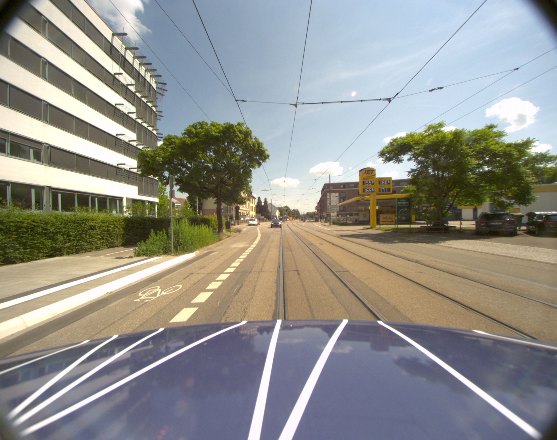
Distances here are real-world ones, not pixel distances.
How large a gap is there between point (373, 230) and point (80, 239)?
78.0 feet

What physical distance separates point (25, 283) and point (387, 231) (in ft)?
76.8

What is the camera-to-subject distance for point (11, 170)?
40.5 feet

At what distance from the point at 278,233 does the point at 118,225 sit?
15.1 meters

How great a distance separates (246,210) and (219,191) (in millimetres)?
55074

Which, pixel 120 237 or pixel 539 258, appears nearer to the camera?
pixel 539 258

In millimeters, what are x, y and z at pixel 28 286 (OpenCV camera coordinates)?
(-6291, 1611, 4904)

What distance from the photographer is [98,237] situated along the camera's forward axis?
9.69 m

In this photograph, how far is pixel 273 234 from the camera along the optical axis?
21056mm

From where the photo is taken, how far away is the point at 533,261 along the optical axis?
6.83 metres

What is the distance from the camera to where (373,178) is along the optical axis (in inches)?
1005

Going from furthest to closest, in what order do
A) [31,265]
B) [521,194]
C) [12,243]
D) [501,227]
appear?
[521,194] → [501,227] → [31,265] → [12,243]

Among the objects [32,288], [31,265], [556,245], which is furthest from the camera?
[556,245]

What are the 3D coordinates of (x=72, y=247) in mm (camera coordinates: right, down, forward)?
(-8945, 1086, 8456)

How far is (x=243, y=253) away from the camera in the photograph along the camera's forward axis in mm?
9720

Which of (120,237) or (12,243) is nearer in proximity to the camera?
(12,243)

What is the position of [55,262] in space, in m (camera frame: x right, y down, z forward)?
(-8.69, 1.57, 7.58)

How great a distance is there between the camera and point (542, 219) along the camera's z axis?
12.1 meters

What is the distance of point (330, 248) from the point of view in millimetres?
10194

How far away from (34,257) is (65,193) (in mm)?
11997

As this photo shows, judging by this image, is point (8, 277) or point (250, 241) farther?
point (250, 241)

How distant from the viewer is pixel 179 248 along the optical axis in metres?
8.81

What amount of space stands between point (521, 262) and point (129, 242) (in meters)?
18.0
